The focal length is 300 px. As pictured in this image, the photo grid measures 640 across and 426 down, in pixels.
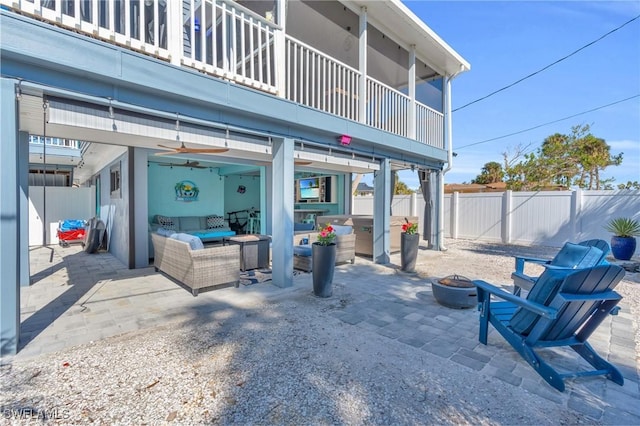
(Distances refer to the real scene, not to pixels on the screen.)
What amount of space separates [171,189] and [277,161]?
4571 millimetres

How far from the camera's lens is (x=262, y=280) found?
5301 millimetres

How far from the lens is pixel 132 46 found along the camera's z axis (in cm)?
324

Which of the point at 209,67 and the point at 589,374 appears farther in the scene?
the point at 209,67

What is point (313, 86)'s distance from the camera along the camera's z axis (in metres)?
5.12

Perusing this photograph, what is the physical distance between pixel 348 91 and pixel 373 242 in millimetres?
3498

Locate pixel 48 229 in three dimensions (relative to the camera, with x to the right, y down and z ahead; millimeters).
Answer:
(-9171, 557, 9992)

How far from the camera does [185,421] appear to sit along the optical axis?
1.88m

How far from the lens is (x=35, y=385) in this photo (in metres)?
2.23

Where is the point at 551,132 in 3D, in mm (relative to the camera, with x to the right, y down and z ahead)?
(12766, -4439, 16312)

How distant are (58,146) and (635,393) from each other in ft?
45.7

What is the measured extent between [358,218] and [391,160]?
172 centimetres

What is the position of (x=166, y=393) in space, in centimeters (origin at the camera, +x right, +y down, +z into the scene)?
(-112, 132, 217)

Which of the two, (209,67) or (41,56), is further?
(209,67)

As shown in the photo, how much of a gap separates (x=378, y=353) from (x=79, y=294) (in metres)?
4.47

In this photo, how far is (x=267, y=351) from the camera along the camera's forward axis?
9.18 ft

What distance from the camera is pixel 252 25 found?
13.9 feet

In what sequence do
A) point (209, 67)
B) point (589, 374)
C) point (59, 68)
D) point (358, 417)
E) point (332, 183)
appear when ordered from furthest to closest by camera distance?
point (332, 183) > point (209, 67) > point (59, 68) > point (589, 374) > point (358, 417)

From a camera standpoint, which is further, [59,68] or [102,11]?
[102,11]

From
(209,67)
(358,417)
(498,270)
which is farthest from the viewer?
(498,270)

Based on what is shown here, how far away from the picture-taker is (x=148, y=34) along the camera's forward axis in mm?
4352

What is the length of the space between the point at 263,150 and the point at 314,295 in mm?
2404

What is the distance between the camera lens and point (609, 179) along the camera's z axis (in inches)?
562
